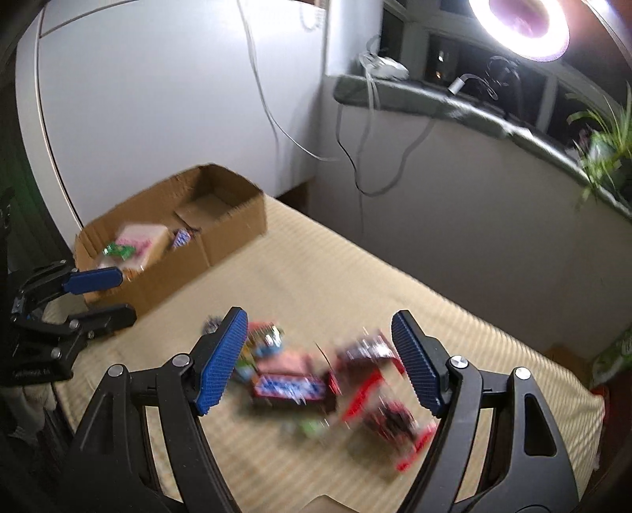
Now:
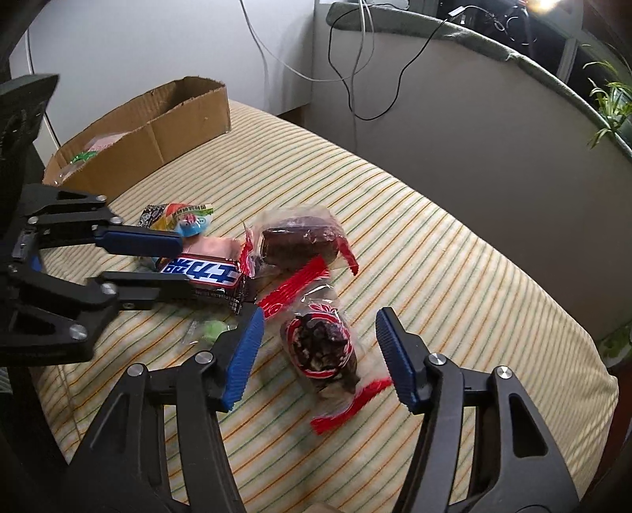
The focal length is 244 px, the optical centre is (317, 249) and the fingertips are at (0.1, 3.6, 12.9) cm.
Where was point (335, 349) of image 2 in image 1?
[395, 414]
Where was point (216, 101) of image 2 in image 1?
[257, 209]
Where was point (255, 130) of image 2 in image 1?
[290, 234]
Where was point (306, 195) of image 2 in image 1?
[353, 310]
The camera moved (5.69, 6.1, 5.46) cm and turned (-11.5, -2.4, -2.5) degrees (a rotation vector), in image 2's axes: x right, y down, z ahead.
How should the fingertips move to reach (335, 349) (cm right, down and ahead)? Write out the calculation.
Match in image 1: (395, 414)
Lens distortion: too large to triangulate
Depth by eye ≈ 10.7 cm
Right of the camera ≈ 0.8 cm
Down from the camera ≈ 4.6 cm
From the fingertips = (right, down, depth) - fingertips = (0.8, 4.6, 10.7) - (0.1, 3.6, 12.9) = (0.7, 1.0, -2.2) cm
Between the fingers? yes
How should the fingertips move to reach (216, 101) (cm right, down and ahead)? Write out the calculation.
Match in image 1: (257, 209)
Lens distortion: too large to triangulate
Depth by eye ≈ 22.6 cm
Right of the camera ≈ -11.7 cm
Down from the camera ≈ -17.2 cm
From the fingertips = (right, down, depth) - fingertips = (-11.7, -17.2, 22.6) - (0.1, 3.6, 12.9) = (-11.8, -20.8, 9.7) cm
Between the fingers? no
